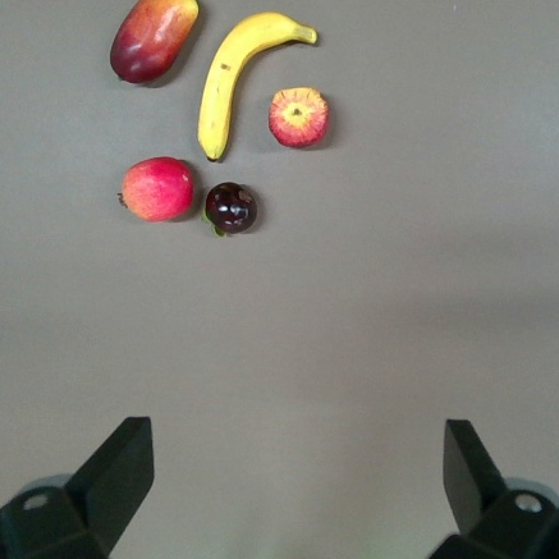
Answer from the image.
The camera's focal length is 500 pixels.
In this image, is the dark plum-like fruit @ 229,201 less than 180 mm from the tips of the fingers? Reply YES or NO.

NO

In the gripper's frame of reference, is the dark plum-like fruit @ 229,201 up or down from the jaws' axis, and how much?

90 mm up

